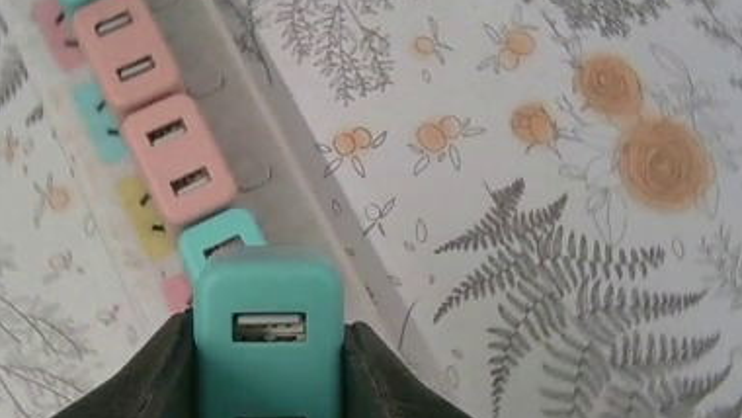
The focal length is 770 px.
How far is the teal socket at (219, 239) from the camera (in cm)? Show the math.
True span ≈ 2.5 cm
Opposite edges: (182, 260), (254, 221)
Apparent span = sqrt((254 - 182)^2 + (260 - 221)^2) = 82 px
Depth = focal length * true span / apparent span = 770 * 2.5 / 82 = 23.5 cm
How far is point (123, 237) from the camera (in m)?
0.282
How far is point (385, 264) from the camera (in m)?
0.312
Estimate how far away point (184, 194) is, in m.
0.238
